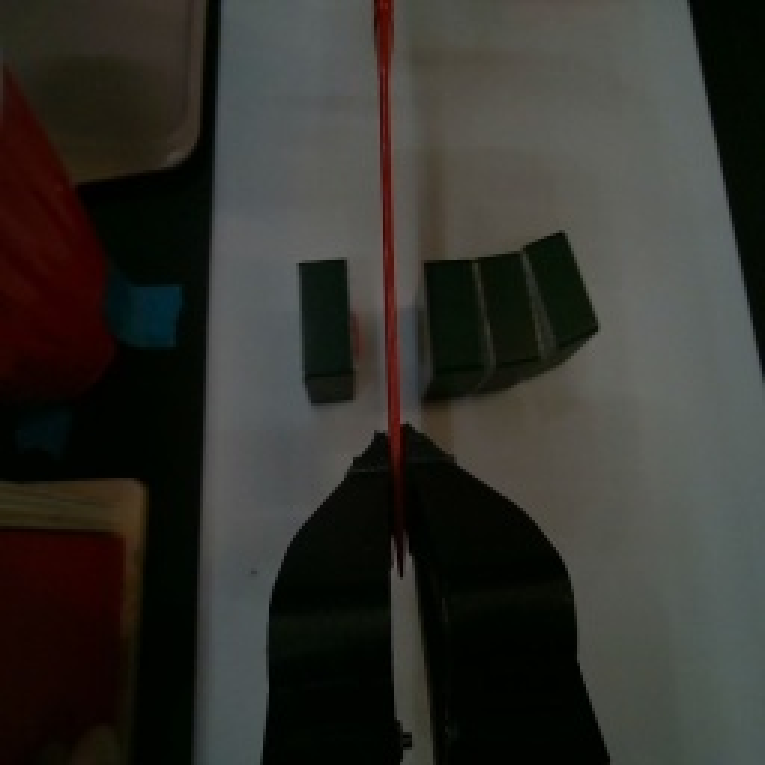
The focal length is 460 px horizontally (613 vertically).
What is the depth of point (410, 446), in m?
0.121
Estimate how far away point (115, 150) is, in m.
0.218
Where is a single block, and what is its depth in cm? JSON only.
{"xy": [324, 327], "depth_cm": 17.4}
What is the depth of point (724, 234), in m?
0.226
